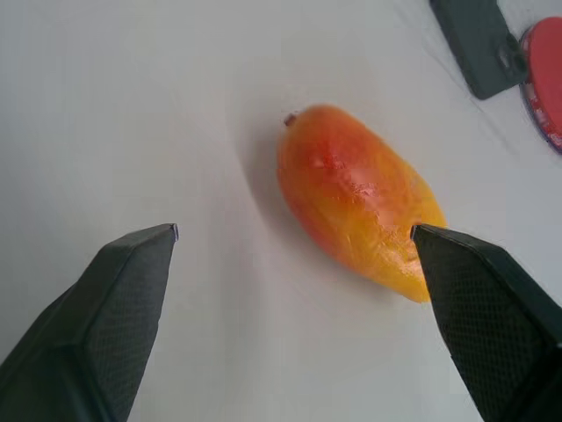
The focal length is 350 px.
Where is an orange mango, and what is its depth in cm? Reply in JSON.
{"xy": [357, 198], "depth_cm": 14.9}
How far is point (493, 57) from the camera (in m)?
0.287
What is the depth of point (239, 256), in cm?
17.6
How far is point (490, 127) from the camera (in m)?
0.290
